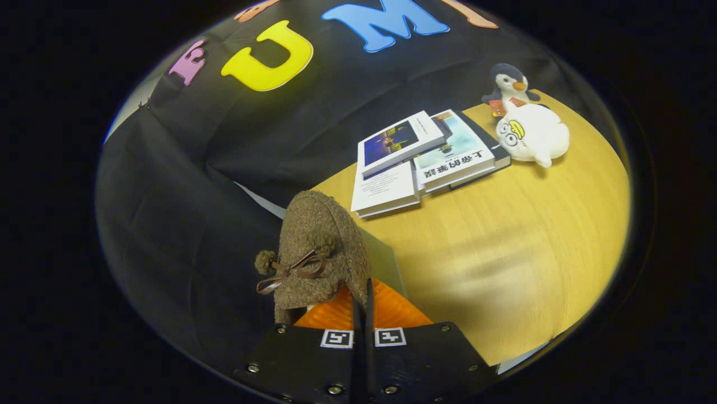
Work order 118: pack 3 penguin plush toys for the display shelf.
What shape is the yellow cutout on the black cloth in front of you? It is shaped like the letter U.
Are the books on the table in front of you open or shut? Shut
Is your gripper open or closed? Your gripper looks closed, with its two fingers close together.
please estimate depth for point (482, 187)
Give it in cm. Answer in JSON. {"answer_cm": 33.5}
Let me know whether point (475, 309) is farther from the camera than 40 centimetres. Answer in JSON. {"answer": false}
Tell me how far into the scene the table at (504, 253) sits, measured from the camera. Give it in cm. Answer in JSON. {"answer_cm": 24.7}
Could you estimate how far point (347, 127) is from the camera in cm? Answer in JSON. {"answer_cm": 61.1}
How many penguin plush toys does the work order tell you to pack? The work order says to pack 3 penguin plush toys.
